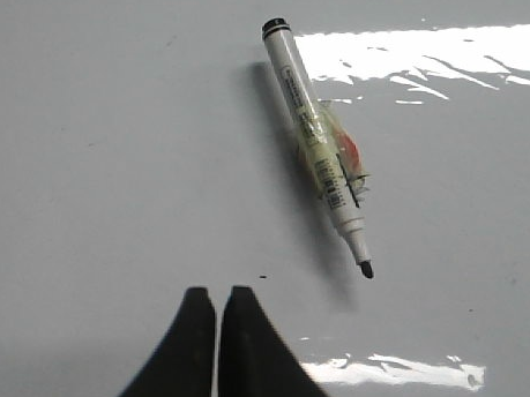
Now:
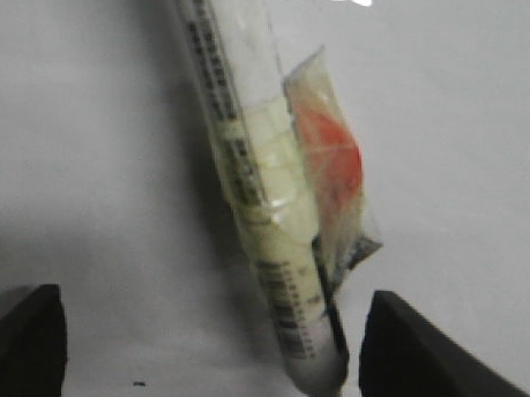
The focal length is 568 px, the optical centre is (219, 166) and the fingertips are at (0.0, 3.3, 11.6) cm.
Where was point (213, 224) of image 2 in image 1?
[298, 187]
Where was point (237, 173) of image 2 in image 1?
[304, 126]
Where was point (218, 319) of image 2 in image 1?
[303, 239]
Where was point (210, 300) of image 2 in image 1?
[299, 229]
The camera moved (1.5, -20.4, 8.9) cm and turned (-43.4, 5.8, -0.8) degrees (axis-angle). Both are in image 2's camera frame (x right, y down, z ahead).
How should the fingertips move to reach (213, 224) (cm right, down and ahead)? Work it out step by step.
In image 1: (298, 187)
Lens distortion: small
Without the rotation = (298, 187) rotated by (43.4, -5.8, 0.8) degrees = (256, -329)
Shift in y = -329 - 224 = -553 px
Pixels from centre = -329 - 166 = -495 px
Depth = (focal length × move down - pixels from centre × move ahead) / shift = (568 × (-20.4) - (-495) × 8.9) / (-553) = (-11587.2 - (-4405.5)) / (-553) = -7181.7 / (-553) = 13.0 cm
Right of the camera = (x - centre x) × depth / focal length = (213 - 219) × 13.0 / 568 = -0.1 cm
Down from the camera = (y - centre y) × depth / focal length = (224 - 166) × 13.0 / 568 = 1.3 cm
Offset = (right, down, depth) - fingertips = (-0.1, 1.3, 13.0) - (0.0, 3.3, 11.6) = (-0.1, -2.0, 1.4) cm
Between the fingers? no
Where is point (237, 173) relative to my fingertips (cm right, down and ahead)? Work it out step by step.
In image 1: (304, 126)
Lens distortion: small
Without the rotation = (304, 126) rotated by (43.4, -5.8, 0.8) degrees = (273, -446)
Shift in y = -446 - 173 = -619 px
Pixels from centre = -446 - 166 = -612 px
Depth = (focal length × move down - pixels from centre × move ahead) / shift = (568 × (-20.4) - (-612) × 8.9) / (-619) = (-11587.2 - (-5446.8)) / (-619) = -6140.4 / (-619) = 9.9 cm
Right of the camera = (x - centre x) × depth / focal length = (237 - 219) × 9.9 / 568 = 0.3 cm
Down from the camera = (y - centre y) × depth / focal length = (173 - 166) × 9.9 / 568 = 0.1 cm
Offset = (right, down, depth) - fingertips = (0.3, 0.1, 9.9) - (0.0, 3.3, 11.6) = (0.3, -3.2, -1.7) cm
Between the fingers? no
